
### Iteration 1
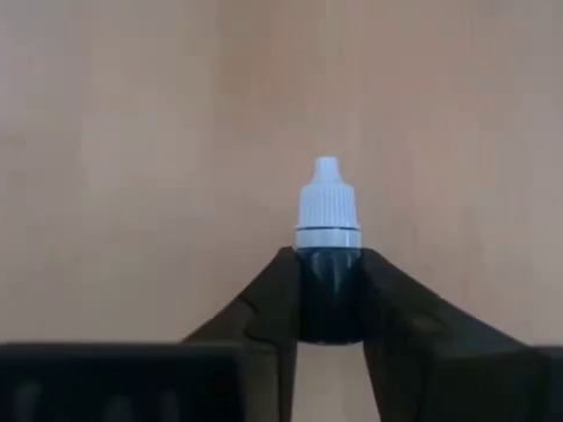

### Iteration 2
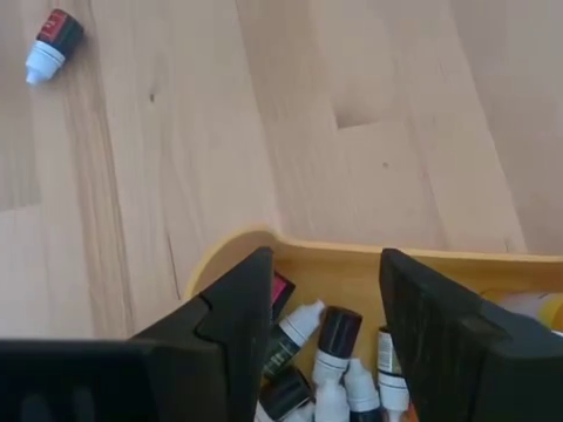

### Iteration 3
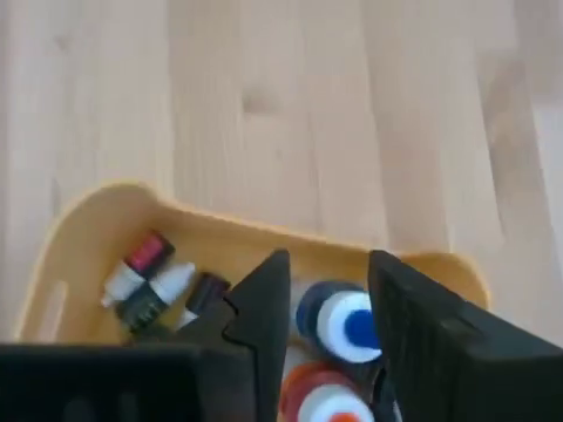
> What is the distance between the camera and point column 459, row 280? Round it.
~19cm
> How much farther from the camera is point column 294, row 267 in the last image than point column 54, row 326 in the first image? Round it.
12cm
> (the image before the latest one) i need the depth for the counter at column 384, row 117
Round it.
~23cm
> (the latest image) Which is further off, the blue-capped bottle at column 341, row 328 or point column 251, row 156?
point column 251, row 156
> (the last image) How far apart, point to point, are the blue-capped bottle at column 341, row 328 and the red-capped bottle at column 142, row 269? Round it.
~11cm
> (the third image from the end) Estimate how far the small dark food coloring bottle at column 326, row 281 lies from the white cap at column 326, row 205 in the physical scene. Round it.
~2cm
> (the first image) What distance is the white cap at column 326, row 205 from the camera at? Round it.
~10cm
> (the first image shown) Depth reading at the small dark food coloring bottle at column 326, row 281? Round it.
~9cm
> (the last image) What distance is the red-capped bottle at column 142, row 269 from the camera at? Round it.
~21cm
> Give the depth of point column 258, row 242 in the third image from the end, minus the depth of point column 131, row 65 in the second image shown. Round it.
-11cm
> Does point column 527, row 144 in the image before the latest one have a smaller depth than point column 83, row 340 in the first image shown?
no
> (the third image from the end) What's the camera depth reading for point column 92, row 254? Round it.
~12cm
